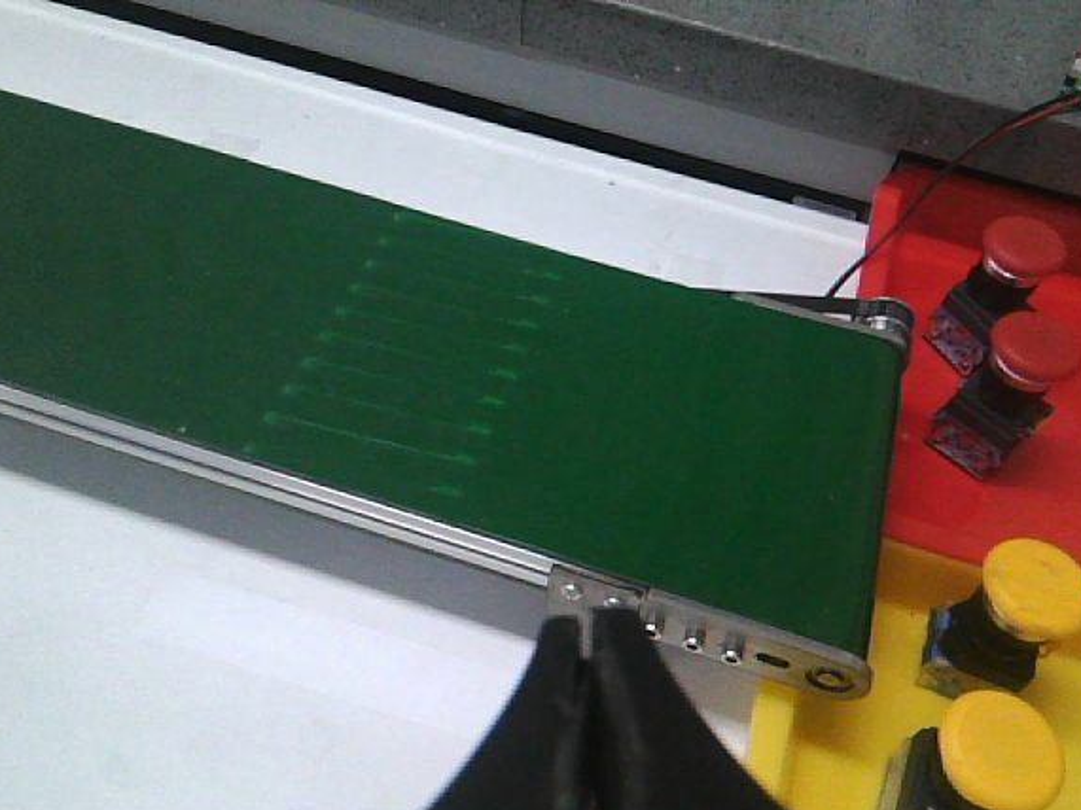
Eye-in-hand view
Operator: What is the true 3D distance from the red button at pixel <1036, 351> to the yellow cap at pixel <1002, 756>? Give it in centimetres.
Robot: 17.9 centimetres
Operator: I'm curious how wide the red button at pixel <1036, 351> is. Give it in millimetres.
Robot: 35 millimetres
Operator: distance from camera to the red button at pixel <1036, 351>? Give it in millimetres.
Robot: 390 millimetres
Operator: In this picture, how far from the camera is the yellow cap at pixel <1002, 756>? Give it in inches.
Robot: 11.3 inches
